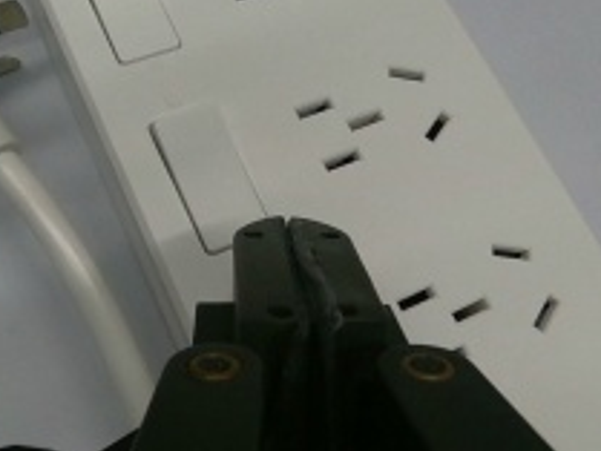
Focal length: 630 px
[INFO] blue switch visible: N
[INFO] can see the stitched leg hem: N
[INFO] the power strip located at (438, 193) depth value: 12.9 cm
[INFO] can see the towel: N
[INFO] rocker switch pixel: (205, 176)
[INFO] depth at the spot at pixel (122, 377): 10.9 cm
